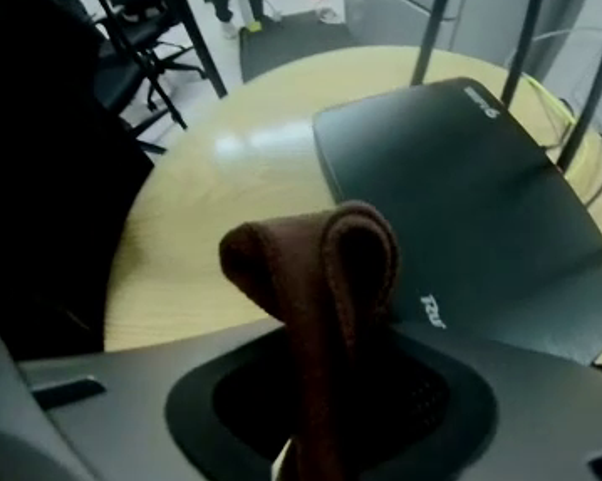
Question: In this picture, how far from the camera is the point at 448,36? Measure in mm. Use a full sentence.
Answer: The camera sees the point at 448,36 at a depth of 371 millimetres.

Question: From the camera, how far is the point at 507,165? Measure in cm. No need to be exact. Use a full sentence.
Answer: The point at 507,165 sits 15 centimetres from the camera.

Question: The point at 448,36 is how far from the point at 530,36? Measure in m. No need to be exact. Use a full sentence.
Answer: A string stretched from the point at 530,36 to the point at 448,36 would measure 0.40 metres.

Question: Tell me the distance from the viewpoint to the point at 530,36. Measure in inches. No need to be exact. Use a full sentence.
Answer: The point at 530,36 has a depth from the camera of 4 inches.

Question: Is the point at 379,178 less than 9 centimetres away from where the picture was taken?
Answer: No

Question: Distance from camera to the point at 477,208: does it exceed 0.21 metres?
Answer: No

